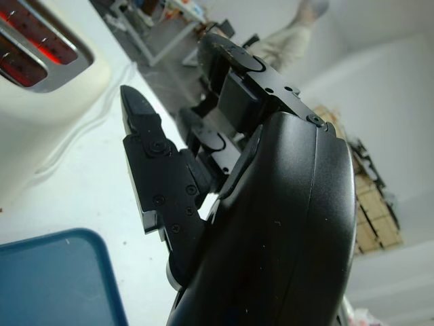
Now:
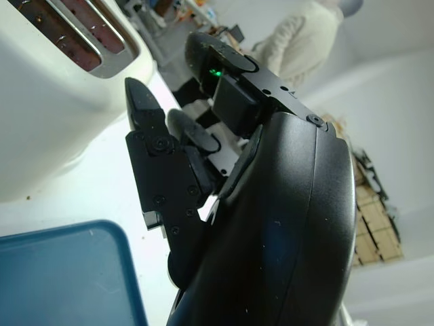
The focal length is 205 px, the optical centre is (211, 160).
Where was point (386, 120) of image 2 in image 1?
[379, 108]
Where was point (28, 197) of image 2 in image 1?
[1, 210]
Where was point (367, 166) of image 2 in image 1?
[363, 154]
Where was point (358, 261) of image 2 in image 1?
[358, 250]
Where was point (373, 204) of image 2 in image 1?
[371, 192]
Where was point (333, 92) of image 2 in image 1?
[326, 82]
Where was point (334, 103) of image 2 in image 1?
[327, 94]
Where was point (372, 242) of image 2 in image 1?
[371, 230]
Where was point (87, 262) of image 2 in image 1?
[64, 271]
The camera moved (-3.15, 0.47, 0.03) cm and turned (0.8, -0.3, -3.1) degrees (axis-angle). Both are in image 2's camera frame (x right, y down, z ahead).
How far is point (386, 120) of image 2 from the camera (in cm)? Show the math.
Match in image 1: (379, 108)
Lens distortion: small
Corrected for the turn = (379, 108) rotated by (-0.8, 0.3, 3.1) degrees = (383, 120)
Parallax in x = 383 - 386 = -3 px, too small to triangulate
Depth by eye ≈ 269.9 cm
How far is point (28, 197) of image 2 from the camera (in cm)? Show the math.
Match in image 1: (1, 210)
Lens distortion: too large to triangulate
Depth by eye ≈ 19.9 cm
